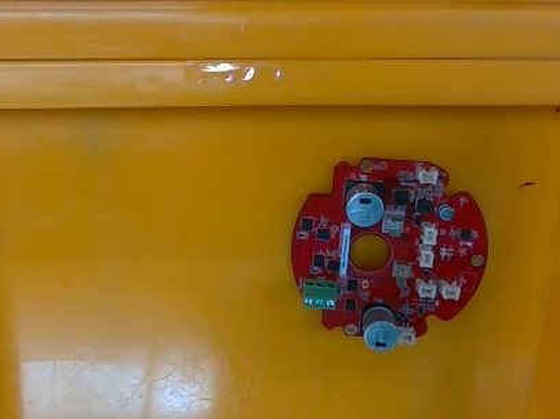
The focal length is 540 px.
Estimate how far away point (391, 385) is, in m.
0.291
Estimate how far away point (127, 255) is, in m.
0.263
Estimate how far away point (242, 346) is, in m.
0.280
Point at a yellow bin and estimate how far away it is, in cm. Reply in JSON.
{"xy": [149, 36], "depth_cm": 17.1}
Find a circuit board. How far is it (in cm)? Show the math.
Position in the image: (436, 250)
Edges: (321, 315), (446, 190)
Apparent span = √((446 - 321)² + (315 - 190)²) = 177 px
True span ≈ 8.6 cm
Distance = focal length · true span / apparent span = 540 · 8.6 / 177 = 26.2 cm
